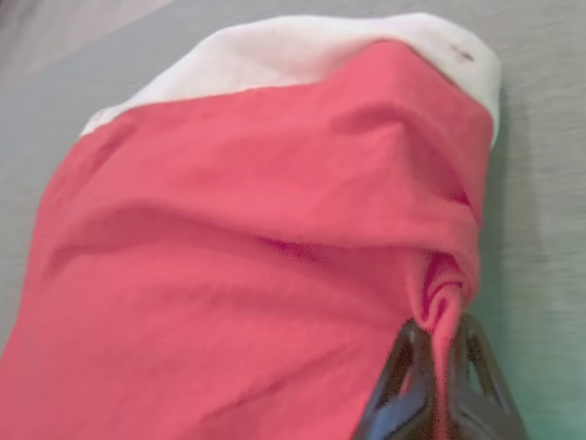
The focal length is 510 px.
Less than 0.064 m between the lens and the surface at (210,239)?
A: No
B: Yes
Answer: A
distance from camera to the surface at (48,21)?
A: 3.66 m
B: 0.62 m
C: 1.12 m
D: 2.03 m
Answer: D
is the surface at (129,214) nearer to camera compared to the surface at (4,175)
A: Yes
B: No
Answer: A
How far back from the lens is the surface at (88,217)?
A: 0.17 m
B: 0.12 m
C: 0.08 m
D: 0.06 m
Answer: A
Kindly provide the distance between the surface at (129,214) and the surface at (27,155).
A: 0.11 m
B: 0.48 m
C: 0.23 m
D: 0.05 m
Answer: C
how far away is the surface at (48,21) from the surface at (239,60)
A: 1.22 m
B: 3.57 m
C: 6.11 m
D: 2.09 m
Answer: D
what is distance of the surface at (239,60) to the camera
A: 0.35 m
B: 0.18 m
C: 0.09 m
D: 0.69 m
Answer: B
